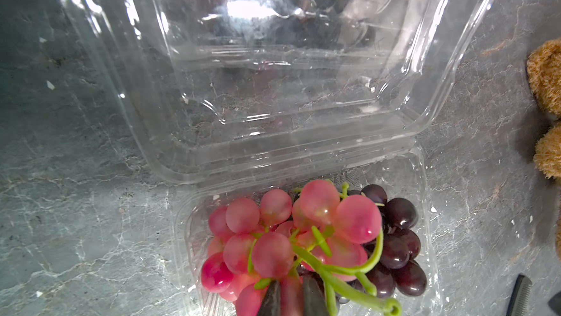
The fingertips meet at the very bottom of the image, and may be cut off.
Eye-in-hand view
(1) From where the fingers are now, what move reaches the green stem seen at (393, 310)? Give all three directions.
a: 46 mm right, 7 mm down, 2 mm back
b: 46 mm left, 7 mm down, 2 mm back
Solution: a: 46 mm right, 7 mm down, 2 mm back
